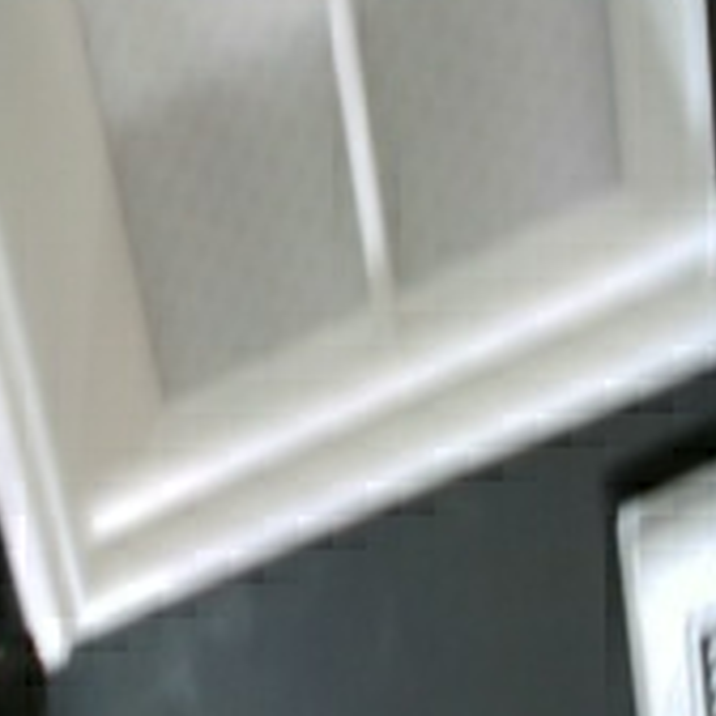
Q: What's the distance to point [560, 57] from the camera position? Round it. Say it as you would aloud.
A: sixteen centimetres
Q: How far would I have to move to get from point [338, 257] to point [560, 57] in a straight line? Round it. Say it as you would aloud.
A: six centimetres
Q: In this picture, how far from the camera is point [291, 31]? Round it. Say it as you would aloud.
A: sixteen centimetres
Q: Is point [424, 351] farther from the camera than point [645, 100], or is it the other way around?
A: point [645, 100]
